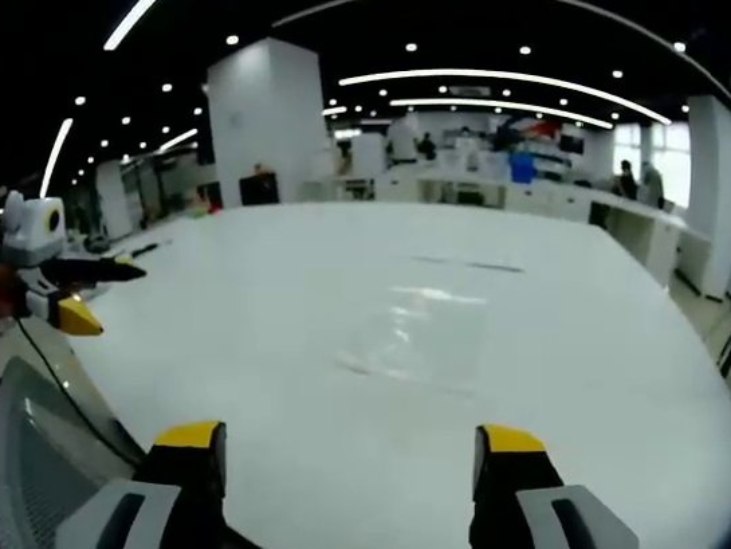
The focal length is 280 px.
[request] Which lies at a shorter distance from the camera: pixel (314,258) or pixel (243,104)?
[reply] The nearer one is pixel (314,258).
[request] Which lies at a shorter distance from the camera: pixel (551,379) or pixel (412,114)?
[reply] The nearer one is pixel (551,379).
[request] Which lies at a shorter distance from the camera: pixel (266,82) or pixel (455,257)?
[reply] The nearer one is pixel (455,257).
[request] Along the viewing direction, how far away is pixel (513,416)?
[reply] Depth: 9.2 inches.
